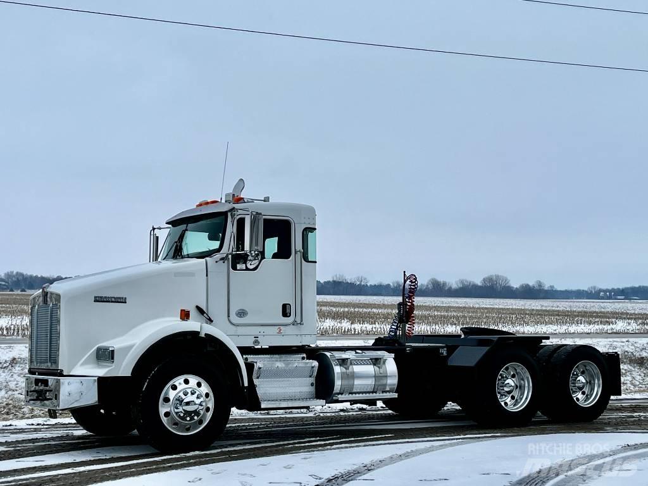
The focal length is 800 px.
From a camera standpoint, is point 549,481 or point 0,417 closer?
point 549,481

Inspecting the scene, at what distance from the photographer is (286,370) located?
34.8 feet

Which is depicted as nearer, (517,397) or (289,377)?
(289,377)

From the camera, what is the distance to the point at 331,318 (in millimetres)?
45250

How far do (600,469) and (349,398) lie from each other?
3.60 meters

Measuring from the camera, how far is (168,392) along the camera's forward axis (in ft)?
30.9

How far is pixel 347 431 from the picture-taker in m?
11.6

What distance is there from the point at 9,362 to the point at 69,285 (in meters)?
9.15

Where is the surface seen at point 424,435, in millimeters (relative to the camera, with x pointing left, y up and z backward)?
(-1398, -2685, -11094)

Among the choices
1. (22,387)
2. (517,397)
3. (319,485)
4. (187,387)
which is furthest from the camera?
(22,387)

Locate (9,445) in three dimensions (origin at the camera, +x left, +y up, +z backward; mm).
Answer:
(3927, -2530, -9930)

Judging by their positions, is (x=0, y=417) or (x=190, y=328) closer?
(x=190, y=328)

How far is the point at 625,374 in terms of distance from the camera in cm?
2325

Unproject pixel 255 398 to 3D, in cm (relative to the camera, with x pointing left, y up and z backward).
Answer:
(88, -201, -1030)

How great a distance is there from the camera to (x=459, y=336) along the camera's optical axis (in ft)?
44.1

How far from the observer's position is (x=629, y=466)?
8.52 meters

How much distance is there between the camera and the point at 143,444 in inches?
409

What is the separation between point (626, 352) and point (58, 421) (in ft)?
66.1

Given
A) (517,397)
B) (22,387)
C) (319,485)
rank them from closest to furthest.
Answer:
(319,485) → (517,397) → (22,387)

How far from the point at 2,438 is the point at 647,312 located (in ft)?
245

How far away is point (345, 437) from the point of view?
10.9 m

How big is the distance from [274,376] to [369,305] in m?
68.2

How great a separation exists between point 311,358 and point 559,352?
4.66 meters
